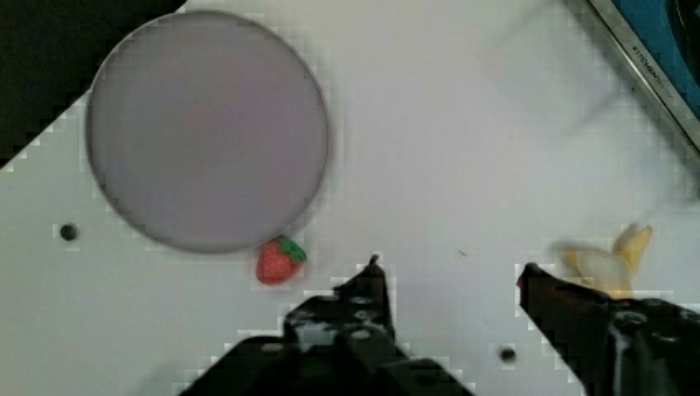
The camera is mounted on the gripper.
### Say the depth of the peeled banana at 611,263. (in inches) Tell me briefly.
Approximately 21 inches.

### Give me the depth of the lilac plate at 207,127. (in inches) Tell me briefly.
The depth is 20 inches.

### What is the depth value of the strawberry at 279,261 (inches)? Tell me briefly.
Looks like 20 inches.

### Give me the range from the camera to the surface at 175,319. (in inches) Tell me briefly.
Looks like 21 inches.

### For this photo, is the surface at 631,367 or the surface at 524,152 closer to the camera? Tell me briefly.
The surface at 631,367 is closest.

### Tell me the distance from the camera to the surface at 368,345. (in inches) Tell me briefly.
Estimated at 4 inches.

